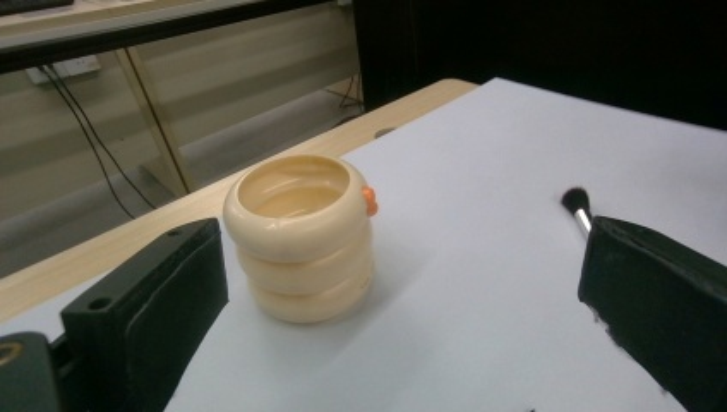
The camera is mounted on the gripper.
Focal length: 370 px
What's the spatial distance between the cream ringed pot at pixel (300, 234) and point (60, 134), in inches? Digits only.

50.4

What distance separates the cream ringed pot at pixel (300, 234) from the camera, in inches? Digits only.

8.9

From where this photo was taken, how far away is point (278, 277), in inches? Digits only.

9.7

I'd like to know which is nearer the camera: point (657, 289) or point (302, 369).

point (657, 289)

